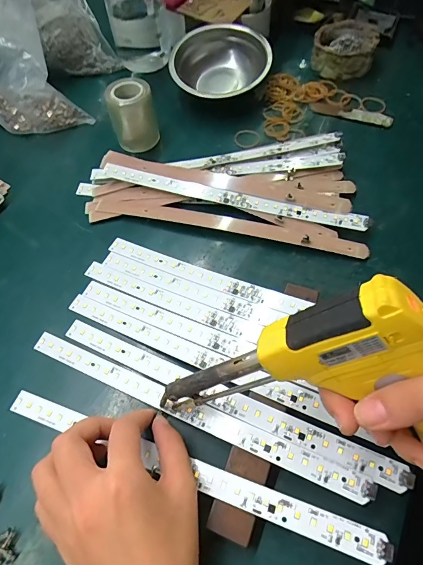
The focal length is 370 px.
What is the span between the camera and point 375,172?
41.1 centimetres

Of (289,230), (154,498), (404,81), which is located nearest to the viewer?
(154,498)

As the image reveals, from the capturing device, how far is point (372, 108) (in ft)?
1.543

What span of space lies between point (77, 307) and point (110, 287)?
0.035m

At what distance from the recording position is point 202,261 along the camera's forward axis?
1.194 ft

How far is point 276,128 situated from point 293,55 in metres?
0.211

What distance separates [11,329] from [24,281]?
5.3 centimetres

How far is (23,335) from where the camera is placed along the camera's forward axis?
0.333 m

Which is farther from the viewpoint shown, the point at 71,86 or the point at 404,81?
the point at 404,81

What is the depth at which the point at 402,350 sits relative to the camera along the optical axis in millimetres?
174

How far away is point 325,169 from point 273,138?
0.293 feet

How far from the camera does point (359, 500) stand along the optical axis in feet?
0.739

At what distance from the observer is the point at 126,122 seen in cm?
42.4

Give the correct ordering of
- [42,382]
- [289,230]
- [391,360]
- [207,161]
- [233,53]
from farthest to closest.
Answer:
[233,53], [207,161], [289,230], [42,382], [391,360]

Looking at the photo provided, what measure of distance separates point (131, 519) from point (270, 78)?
0.524 m

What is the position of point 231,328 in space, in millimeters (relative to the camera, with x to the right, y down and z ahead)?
(17, 39, 311)

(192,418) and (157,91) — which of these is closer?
(192,418)

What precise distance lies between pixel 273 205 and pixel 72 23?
0.405m

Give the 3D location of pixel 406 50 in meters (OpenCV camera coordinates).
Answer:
(0.296, -0.351, 0.554)

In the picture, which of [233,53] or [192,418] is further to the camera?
[233,53]

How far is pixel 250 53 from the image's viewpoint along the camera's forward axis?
49.9cm

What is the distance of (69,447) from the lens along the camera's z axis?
0.227 meters

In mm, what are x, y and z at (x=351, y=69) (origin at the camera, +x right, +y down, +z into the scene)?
(190, -288, 496)
